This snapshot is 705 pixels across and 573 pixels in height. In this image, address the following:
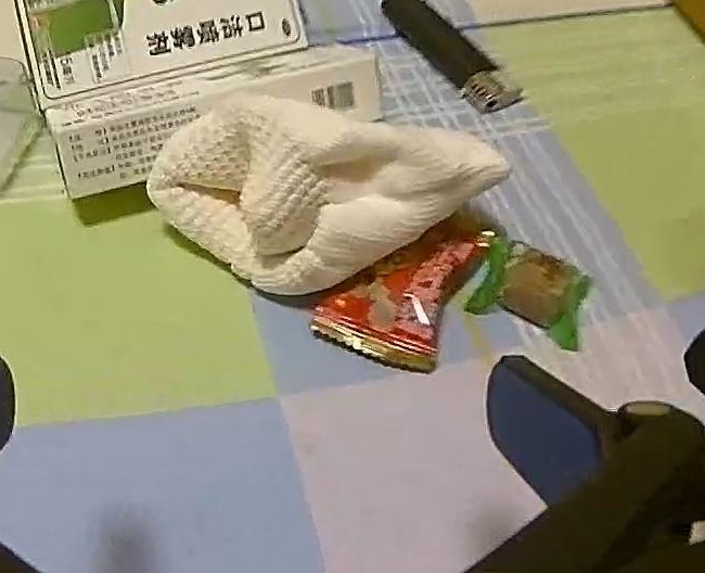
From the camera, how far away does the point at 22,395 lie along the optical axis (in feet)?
0.802

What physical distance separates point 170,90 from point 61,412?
129 millimetres

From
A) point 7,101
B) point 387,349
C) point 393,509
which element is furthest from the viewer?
point 7,101

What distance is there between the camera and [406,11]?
1.226ft

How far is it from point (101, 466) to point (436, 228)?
14.0cm

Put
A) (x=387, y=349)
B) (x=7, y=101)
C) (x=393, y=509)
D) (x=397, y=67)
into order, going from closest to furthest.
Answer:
1. (x=393, y=509)
2. (x=387, y=349)
3. (x=7, y=101)
4. (x=397, y=67)

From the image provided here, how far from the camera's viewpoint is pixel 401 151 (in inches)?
9.83

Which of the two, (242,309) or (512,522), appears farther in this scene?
(242,309)

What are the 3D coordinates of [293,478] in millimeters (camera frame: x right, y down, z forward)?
(-17, 58, 240)

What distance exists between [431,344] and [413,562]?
0.234 feet

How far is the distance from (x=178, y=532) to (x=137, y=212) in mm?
127

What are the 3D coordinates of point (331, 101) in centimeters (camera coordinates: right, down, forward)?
(-0.8, -7.0, 30.4)

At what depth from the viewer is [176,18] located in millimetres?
311

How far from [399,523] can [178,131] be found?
14.8 centimetres

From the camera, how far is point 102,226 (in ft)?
0.953

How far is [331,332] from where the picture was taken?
265 mm

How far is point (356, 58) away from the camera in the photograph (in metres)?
0.305

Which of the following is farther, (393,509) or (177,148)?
(177,148)

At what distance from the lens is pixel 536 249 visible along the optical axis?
11.26 inches

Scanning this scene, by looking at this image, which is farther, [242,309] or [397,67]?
[397,67]

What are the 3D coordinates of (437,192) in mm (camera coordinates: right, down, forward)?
(28, -30, 259)

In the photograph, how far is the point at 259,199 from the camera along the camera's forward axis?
24.9 cm

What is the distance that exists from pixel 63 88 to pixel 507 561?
0.924 feet
